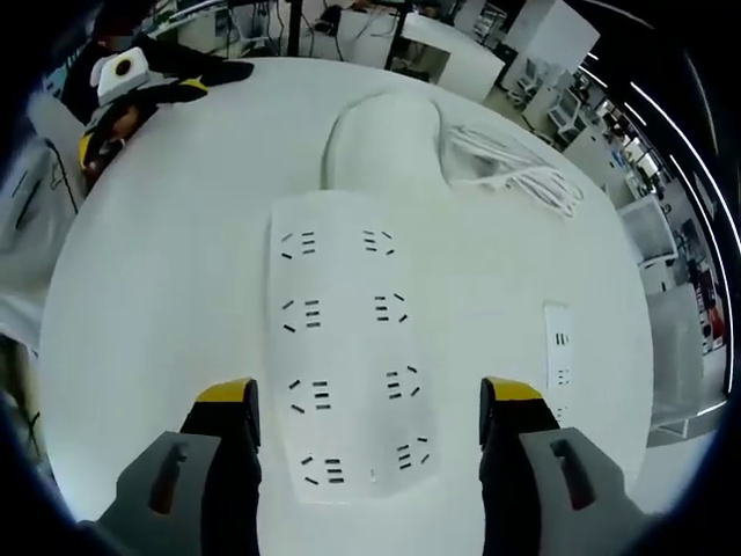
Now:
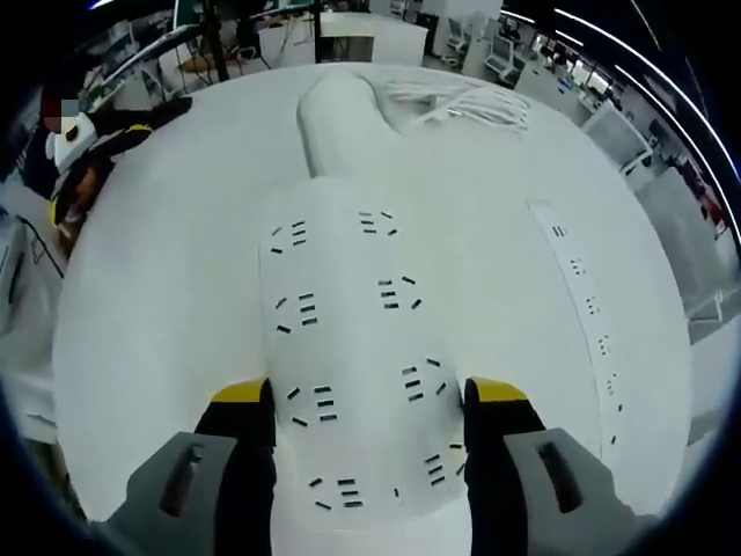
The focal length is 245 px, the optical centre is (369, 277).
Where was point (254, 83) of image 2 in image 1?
[318, 69]
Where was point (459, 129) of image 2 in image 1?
[508, 199]
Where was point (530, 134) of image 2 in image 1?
[571, 221]
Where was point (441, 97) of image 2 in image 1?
[504, 166]
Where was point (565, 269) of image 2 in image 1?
[551, 377]
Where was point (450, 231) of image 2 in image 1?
[464, 321]
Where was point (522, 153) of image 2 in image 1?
[558, 243]
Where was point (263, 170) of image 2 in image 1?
[302, 188]
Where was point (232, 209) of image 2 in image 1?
[259, 224]
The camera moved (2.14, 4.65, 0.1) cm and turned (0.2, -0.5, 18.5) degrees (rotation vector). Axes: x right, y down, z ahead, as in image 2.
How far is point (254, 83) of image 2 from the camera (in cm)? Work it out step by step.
In image 1: (318, 69)
Lens distortion: too large to triangulate
Estimated depth ≈ 31.4 cm
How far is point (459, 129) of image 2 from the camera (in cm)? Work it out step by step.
In image 1: (508, 199)
Lens distortion: too large to triangulate
Estimated depth ≈ 26.3 cm
